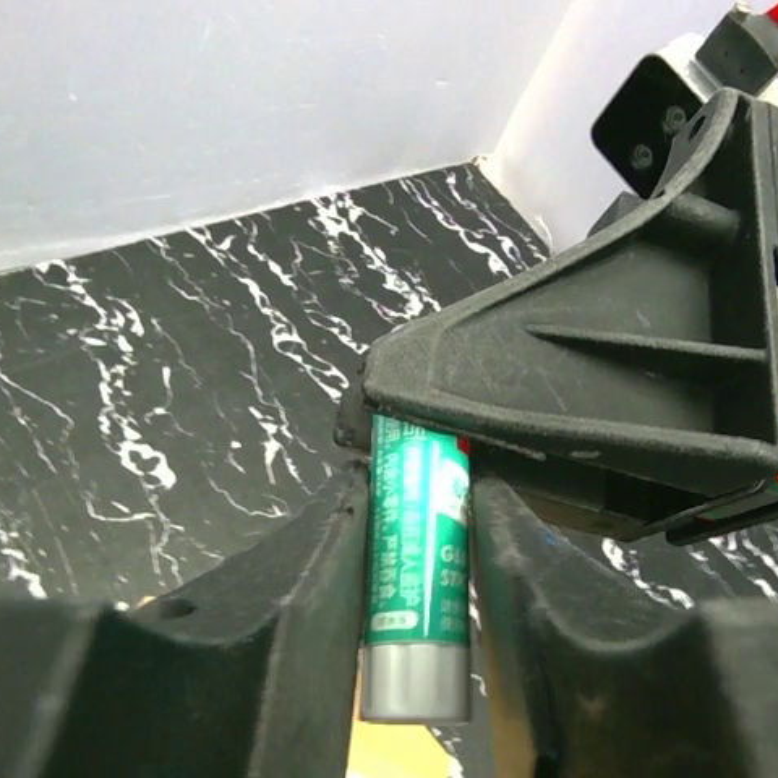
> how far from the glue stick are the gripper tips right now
1.1 inches
